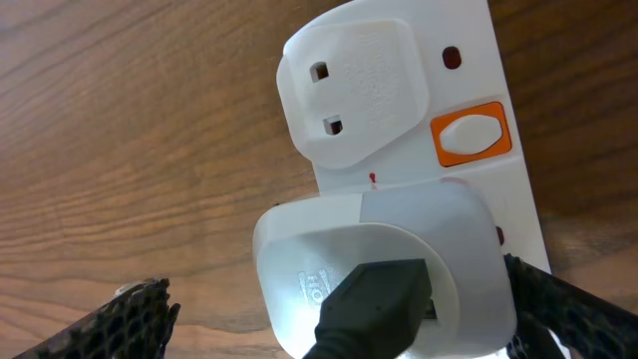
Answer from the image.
Input: If this photo were rotated a quarter turn clockwise, which part would the orange rocker switch end up in, bottom or top?
Options: top | bottom
Output: bottom
Input: Suppose a light puff of air blows the orange rocker switch slightly toward the camera's right. Do the orange rocker switch and the black plug end up further apart or closer together?
Options: further apart | closer together
Output: further apart
Input: If a robot cleared objects in order of distance from the camera, nearest first, would the black plug be cleared before the white adapter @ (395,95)?
Options: no | yes
Output: yes
Input: To make the black plug as far from the camera as the orange rocker switch, which way would the black plug need to move, away from the camera or toward the camera?
Options: toward the camera | away from the camera
Output: away from the camera
Input: When handing tools across in bottom-to-top image order, which of the black plug or the white adapter passes over first?
Options: the black plug | the white adapter
Output: the black plug
